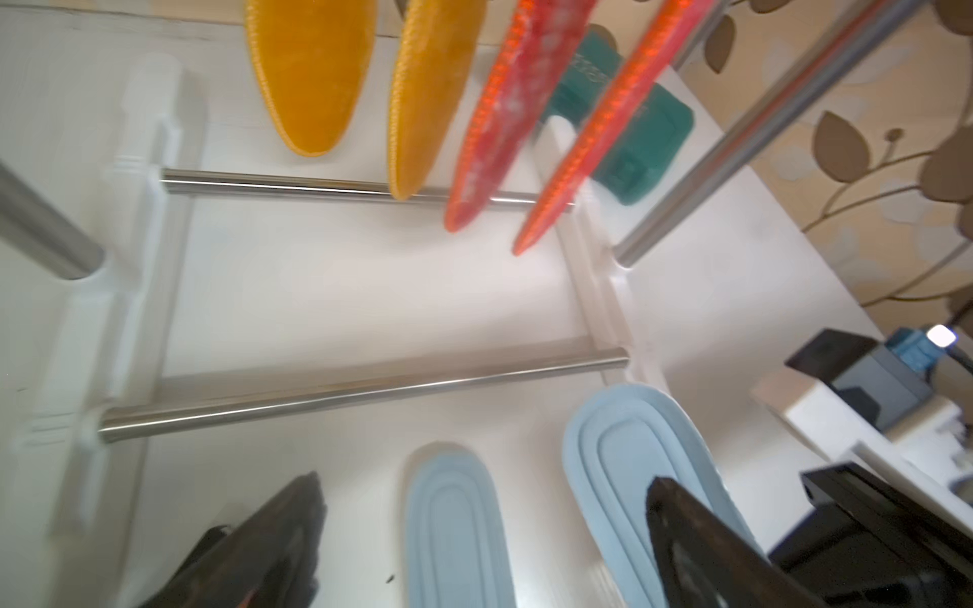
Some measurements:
For the fingertips to be even with the steel bar at pixel column 714, row 169, the arm must advance 173 millimeters.
To line the gripper up with the steel bar at pixel column 714, row 169 in its own frame, it must move 61 millimeters up.
